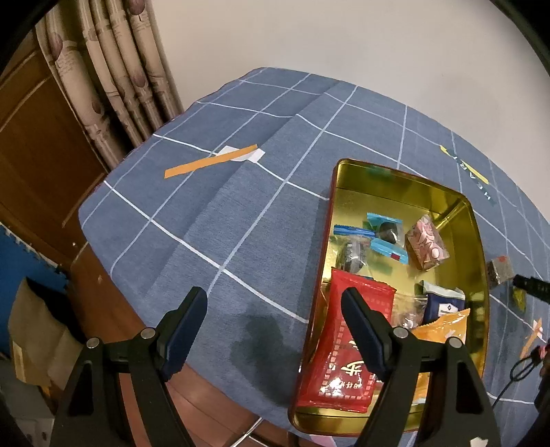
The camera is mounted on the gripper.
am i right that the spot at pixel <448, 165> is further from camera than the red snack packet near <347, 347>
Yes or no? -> yes
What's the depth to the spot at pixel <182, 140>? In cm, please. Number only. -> 29.8
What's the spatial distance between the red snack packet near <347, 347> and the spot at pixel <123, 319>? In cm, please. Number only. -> 87.2
